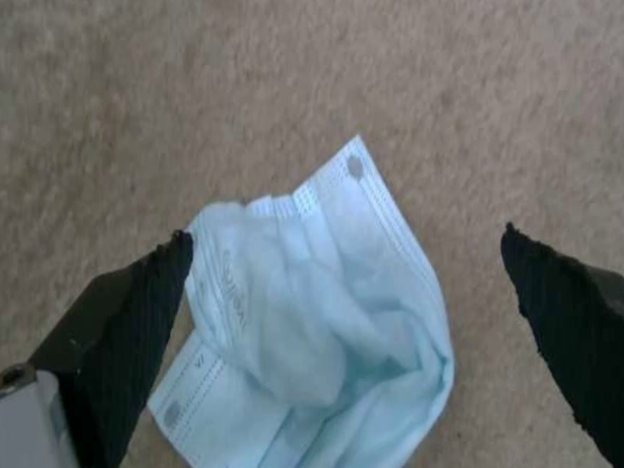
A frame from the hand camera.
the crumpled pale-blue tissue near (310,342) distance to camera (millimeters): 127
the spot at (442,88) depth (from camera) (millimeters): 168
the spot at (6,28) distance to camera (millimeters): 155
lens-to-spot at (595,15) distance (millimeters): 183
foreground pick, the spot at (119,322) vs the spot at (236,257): spot at (119,322)
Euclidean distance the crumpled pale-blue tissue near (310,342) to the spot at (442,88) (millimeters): 104
